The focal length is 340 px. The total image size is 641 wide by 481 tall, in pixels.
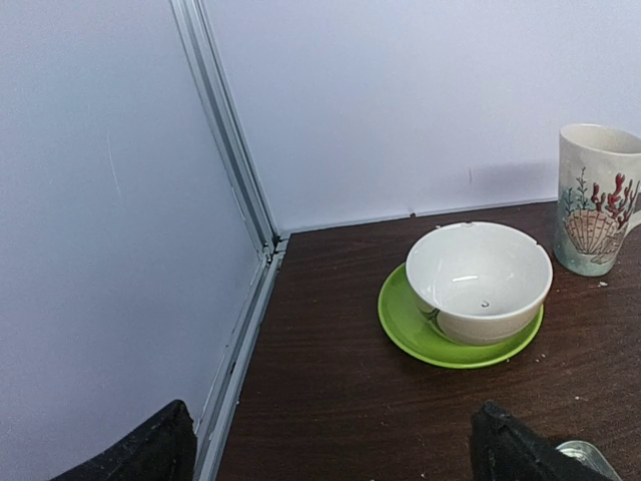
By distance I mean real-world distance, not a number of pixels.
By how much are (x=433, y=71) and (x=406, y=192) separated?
0.175 meters

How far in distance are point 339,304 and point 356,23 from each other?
33.5cm

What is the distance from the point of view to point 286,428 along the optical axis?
237 mm

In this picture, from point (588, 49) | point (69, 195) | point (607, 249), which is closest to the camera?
point (69, 195)

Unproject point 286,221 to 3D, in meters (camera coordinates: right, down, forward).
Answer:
(-0.065, -0.044, 0.517)

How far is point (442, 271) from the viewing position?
0.291 metres

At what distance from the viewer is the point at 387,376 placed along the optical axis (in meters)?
0.259

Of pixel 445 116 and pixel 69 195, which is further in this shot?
pixel 445 116

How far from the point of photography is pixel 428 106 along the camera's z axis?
1.308ft

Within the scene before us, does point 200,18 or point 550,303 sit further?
point 200,18

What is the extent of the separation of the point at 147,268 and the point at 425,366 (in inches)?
9.89

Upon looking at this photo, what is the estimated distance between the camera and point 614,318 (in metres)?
0.232

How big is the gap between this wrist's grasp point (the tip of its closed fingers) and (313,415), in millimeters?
169

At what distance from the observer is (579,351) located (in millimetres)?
221

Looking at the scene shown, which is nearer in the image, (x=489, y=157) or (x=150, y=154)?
(x=150, y=154)

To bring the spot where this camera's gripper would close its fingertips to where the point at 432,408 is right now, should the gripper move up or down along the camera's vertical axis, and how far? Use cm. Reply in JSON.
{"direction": "down", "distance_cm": 6.5}

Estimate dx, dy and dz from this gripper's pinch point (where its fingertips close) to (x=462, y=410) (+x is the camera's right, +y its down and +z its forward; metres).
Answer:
(0.097, 0.065, 0.123)

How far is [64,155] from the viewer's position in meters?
0.183

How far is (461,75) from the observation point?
369 mm

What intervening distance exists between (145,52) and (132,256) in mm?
212

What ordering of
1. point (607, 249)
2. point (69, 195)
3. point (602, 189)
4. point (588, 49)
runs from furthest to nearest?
point (588, 49), point (607, 249), point (602, 189), point (69, 195)

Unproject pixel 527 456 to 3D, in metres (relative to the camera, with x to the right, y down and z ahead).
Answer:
(0.047, 0.049, 0.060)

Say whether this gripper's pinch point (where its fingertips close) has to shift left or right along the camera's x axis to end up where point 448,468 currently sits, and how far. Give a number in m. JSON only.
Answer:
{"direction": "right", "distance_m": 0.078}

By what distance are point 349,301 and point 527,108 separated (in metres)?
0.350

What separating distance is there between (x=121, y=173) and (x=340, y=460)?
283 mm

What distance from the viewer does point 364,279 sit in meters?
0.367

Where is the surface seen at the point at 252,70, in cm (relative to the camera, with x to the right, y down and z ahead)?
(-10.0, -23.7, 39.4)
